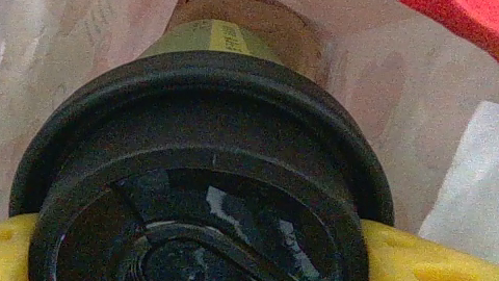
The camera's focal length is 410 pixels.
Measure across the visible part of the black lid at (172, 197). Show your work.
Physical size ≈ 8.4 cm
Endpoints: (11, 197), (390, 197)
Apparent size = 390 - 11 = 379 px
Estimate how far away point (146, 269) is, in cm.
8.3
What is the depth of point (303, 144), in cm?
7.9
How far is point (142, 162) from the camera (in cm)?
7.0
